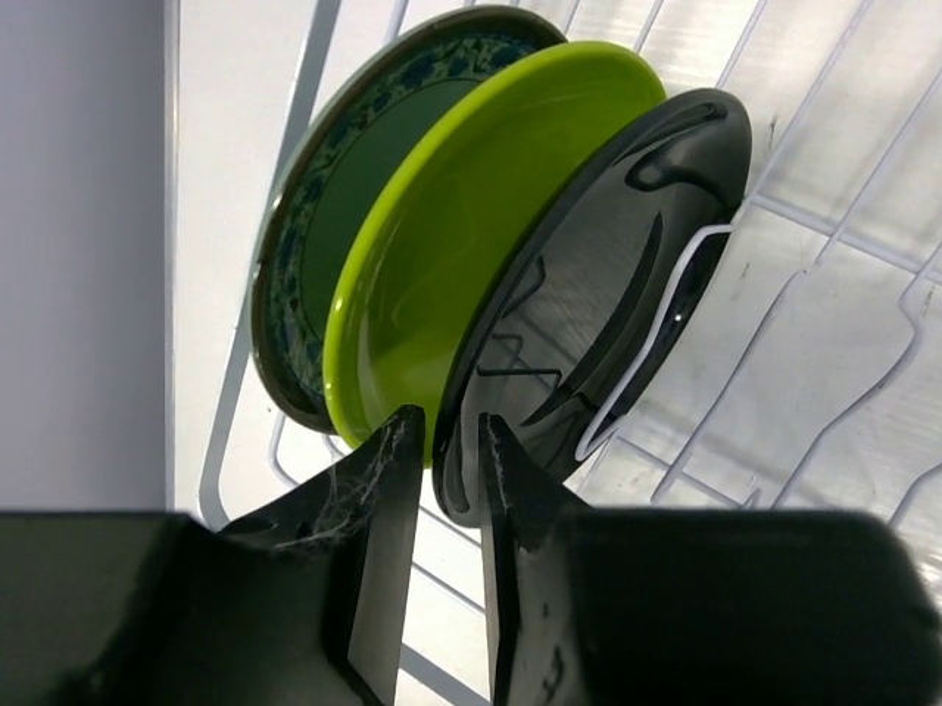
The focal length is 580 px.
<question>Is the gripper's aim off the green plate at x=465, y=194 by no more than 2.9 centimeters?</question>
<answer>no</answer>
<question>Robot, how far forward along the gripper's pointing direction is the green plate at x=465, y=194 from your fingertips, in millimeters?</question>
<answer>approximately 42 millimeters</answer>
